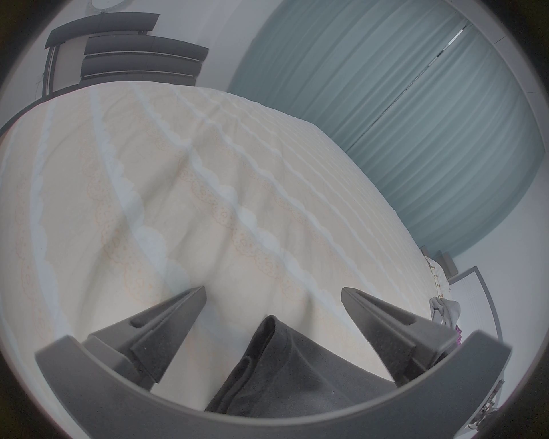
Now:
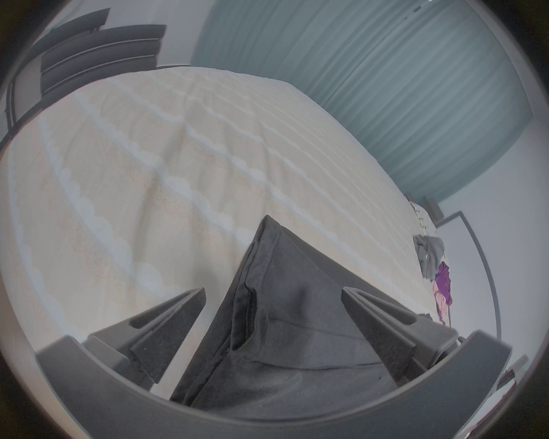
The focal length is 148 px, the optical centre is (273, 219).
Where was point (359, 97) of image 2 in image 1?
[383, 145]
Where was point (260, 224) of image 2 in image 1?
[262, 320]
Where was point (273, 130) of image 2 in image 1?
[298, 174]
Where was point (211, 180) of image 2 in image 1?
[202, 242]
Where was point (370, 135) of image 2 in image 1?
[390, 185]
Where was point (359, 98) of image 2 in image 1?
[383, 147]
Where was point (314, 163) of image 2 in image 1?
[340, 219]
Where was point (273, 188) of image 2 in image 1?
[290, 259]
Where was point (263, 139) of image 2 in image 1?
[285, 186]
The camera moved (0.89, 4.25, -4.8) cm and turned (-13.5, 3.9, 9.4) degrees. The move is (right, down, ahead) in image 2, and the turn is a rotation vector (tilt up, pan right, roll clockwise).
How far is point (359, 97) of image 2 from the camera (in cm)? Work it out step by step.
Match in image 1: (383, 145)
Lens distortion: too large to triangulate
Estimated depth: about 92.7 cm
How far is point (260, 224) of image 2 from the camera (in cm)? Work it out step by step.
Match in image 1: (262, 320)
Lens distortion: too large to triangulate
Estimated depth: about 15.1 cm
